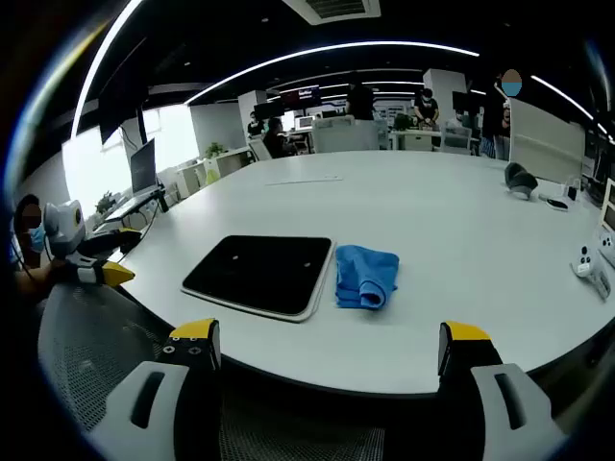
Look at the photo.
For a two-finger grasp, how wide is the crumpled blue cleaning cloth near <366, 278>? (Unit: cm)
7.3 cm or so.
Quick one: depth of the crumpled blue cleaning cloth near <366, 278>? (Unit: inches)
About 8.1 in.
